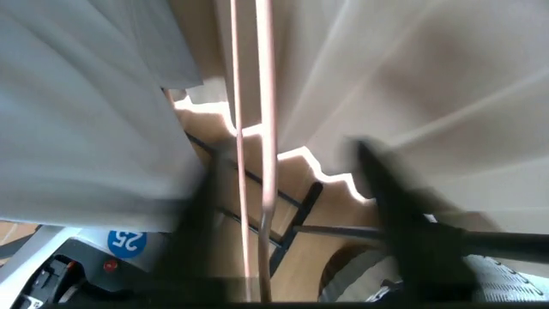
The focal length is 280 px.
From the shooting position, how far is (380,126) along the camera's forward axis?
1.978 ft

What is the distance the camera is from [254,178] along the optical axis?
1.049 m

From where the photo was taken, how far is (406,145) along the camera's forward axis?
62.9cm

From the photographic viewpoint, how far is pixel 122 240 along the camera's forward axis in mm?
731

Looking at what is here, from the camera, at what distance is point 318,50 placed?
44.1cm

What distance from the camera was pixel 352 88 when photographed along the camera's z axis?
20.20 inches
